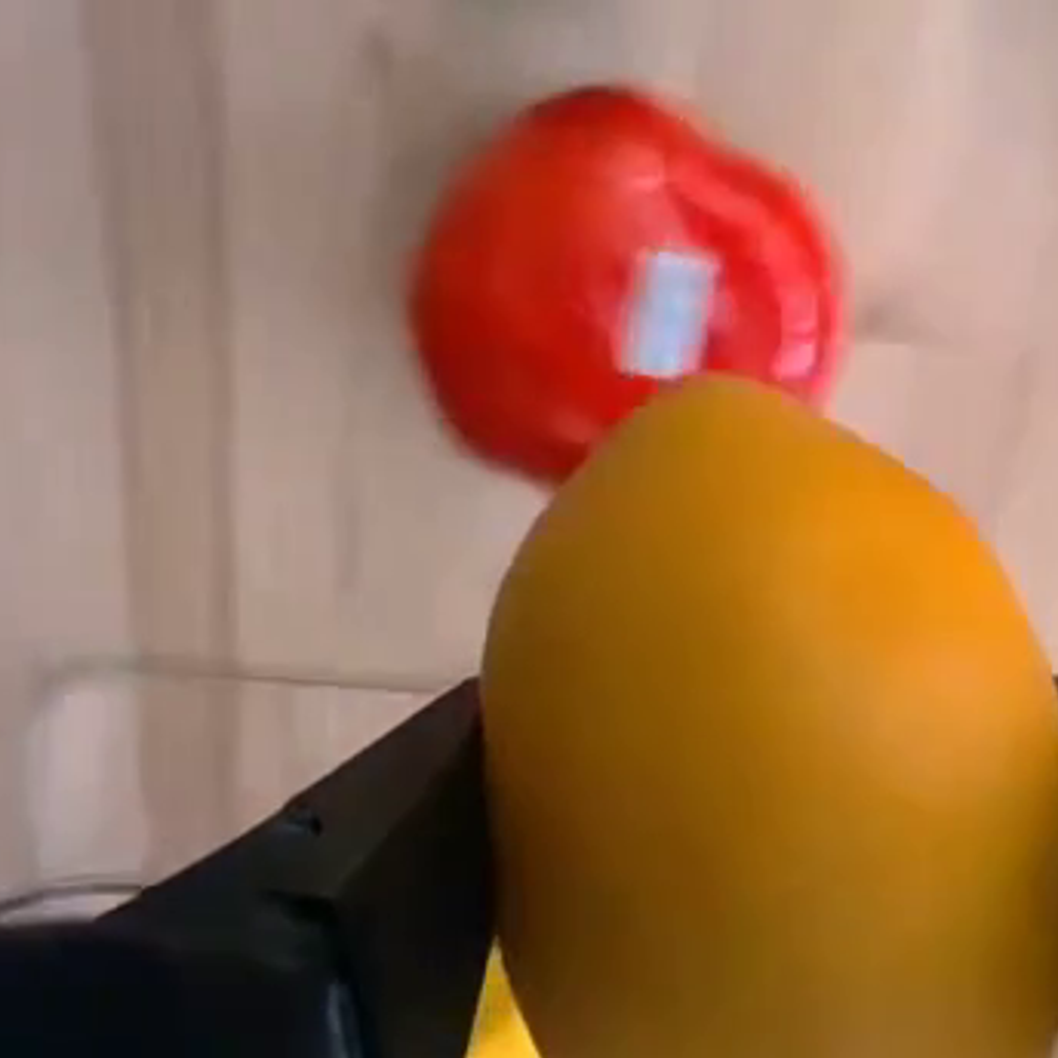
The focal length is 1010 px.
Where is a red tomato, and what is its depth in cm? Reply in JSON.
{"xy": [622, 278], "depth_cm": 16.1}
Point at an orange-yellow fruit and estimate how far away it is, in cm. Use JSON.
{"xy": [776, 739], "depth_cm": 7.5}
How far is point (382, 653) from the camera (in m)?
0.251
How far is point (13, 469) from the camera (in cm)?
21.9
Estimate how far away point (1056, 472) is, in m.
0.257
